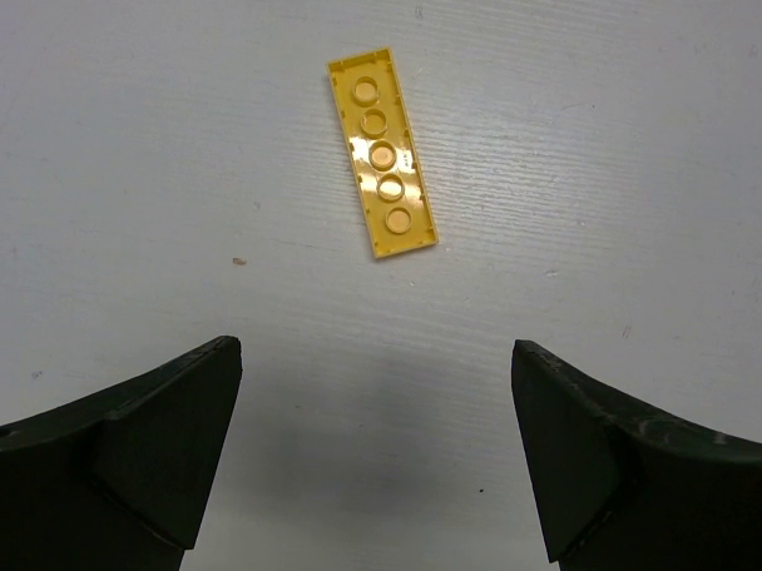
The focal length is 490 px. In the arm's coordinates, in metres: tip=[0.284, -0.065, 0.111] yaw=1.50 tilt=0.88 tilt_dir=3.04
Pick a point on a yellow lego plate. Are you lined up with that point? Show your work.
Yellow lego plate: pixel (366, 87)
Going straight down, the gripper lands at: (375, 325)
Error right in the image ~ -0.004 m
Error up in the image ~ 0.115 m
Image right, in the arm's axes = (cos(yaw), sin(yaw)) = (cos(1.50), sin(1.50)) = (0.071, 0.997)
Image up, in the arm's axes = (-sin(yaw), cos(yaw)) = (-0.997, 0.071)
Move = error right * image right + error up * image up = -0.004 * (0.071, 0.997) + 0.115 * (-0.997, 0.071) = (-0.115, 0.004) m
Goal = tip + move = (0.284, -0.065) + (-0.115, 0.004) = (0.169, -0.061) m
Distance to move = sqrt((-0.115)**2 + 0.004**2) = 0.115 m
Lined up (within 0.02 m)? 0.115 >= 0.02, so no
